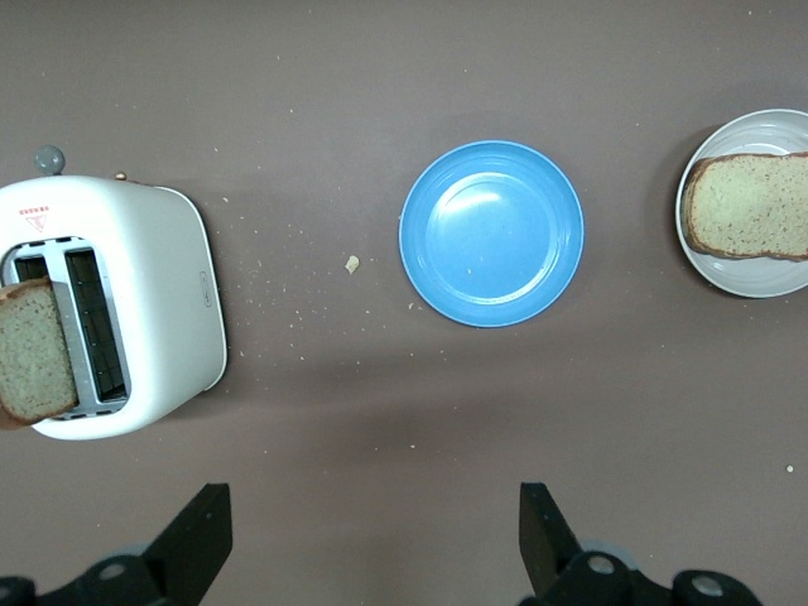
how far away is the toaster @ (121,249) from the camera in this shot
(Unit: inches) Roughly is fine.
16 in
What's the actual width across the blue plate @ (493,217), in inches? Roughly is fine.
8 in
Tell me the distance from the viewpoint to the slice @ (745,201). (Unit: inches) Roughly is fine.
21 in
